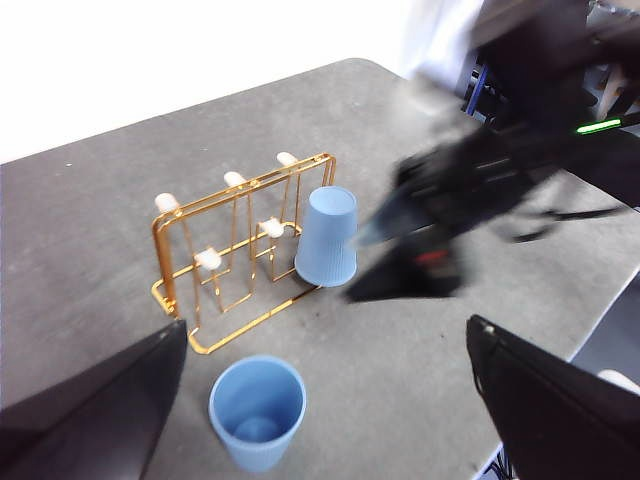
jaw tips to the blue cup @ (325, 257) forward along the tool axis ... 39.3 cm
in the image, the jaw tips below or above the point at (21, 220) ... below
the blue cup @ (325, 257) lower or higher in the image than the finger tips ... higher
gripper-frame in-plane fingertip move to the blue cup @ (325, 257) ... 0.2 cm to the left, 14.0 cm down
